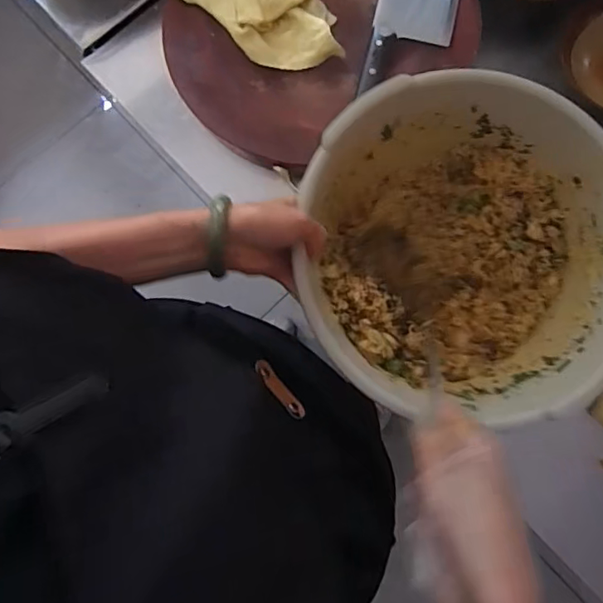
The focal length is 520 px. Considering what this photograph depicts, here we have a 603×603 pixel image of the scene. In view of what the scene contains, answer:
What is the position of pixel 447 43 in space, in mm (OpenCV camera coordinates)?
(180, -317, 584)

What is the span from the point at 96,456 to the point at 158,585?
52mm

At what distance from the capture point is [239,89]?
0.63 m

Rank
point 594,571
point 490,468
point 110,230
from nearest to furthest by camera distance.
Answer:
point 490,468 → point 110,230 → point 594,571

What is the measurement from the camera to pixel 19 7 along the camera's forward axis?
1.90m

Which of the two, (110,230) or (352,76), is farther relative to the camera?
(352,76)

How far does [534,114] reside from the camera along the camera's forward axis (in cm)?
46.5

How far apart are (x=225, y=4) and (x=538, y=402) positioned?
0.59 m

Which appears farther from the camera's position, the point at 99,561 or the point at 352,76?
the point at 352,76

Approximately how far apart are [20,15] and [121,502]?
2210 mm

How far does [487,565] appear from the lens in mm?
291

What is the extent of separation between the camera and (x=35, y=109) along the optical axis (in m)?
1.88

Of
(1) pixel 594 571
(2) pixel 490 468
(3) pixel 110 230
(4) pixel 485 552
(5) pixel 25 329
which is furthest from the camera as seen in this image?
(1) pixel 594 571

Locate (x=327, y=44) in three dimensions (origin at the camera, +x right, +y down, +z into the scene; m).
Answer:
(0.033, -0.314, 0.600)

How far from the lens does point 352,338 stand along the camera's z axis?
19.62 inches

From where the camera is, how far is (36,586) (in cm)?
18.5

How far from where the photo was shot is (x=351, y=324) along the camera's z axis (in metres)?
0.50

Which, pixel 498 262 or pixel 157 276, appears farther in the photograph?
pixel 498 262

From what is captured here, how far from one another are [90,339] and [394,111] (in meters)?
0.34

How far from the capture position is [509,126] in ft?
1.66

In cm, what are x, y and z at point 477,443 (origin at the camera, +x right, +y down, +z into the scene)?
(11.9, 9.3, 34.7)

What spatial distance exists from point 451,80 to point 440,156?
0.387ft

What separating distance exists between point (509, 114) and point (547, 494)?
16.48 inches
